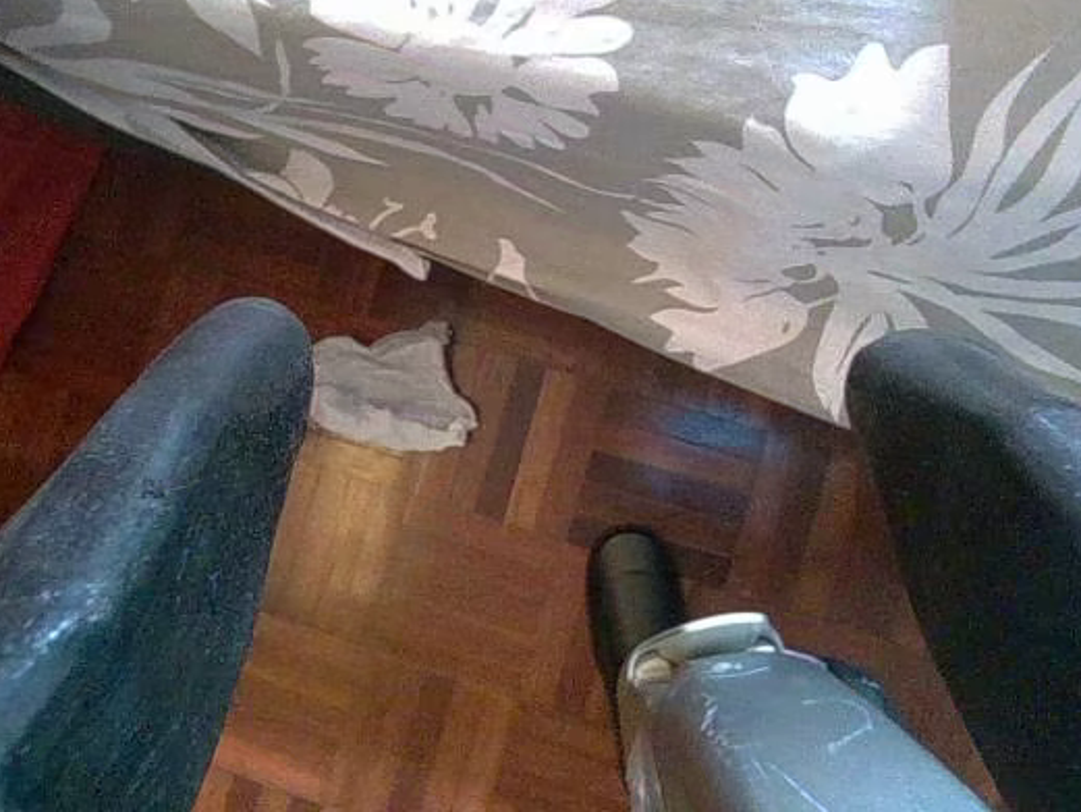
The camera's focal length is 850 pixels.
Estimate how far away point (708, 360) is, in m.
0.377
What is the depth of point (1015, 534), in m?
0.071
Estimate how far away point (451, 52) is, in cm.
27.3
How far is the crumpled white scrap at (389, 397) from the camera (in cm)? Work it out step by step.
True span ≈ 8.8 cm
Endpoints: (382, 340), (397, 449)
Span in the image = √((397 − 382)² + (449 − 340)²) = 110 px
Depth = focal length × true span / span in the image = 850 × 8.8 / 110 = 68.0 cm
